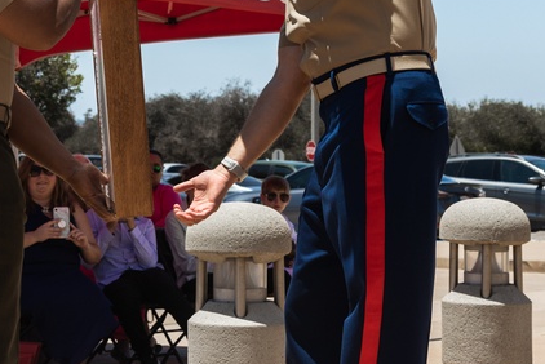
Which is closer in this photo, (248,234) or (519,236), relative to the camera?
(248,234)

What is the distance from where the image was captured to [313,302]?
4280 mm

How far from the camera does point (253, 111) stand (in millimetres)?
4395

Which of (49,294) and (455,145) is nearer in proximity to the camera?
(49,294)

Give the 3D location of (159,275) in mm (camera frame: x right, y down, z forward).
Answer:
(-701, 582, 9378)

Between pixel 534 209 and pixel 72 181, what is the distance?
23239 millimetres

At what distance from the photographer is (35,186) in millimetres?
8832

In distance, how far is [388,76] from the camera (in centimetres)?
405

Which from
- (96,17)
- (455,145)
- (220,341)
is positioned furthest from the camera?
(455,145)

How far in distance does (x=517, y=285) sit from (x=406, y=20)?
4736 mm

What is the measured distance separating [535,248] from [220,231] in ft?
51.1

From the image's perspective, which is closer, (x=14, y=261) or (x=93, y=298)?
(x=14, y=261)

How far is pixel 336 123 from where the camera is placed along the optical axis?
413 cm

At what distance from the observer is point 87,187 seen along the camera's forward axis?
167 inches

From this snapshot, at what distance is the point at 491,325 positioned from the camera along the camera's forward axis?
8370mm

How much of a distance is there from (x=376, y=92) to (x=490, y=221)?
4405mm

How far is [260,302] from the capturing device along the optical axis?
23.9 ft

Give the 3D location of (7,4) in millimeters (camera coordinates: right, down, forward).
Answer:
(-685, -459, 3870)

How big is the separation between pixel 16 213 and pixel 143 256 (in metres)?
5.32

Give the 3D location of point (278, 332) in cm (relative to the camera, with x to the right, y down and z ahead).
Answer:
(3, 71, 713)

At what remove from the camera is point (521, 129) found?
58794 mm

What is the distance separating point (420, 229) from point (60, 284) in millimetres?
4814

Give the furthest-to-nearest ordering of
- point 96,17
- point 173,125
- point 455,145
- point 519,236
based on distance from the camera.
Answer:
point 173,125 → point 455,145 → point 519,236 → point 96,17
